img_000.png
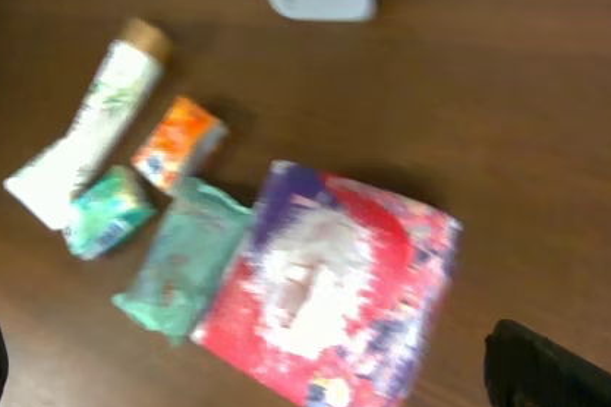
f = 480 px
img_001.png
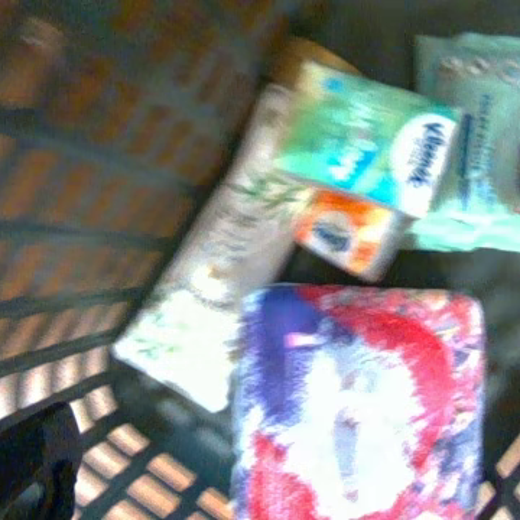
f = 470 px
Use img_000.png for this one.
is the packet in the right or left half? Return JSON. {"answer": "left"}
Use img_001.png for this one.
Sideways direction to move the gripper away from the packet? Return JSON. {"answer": "left"}
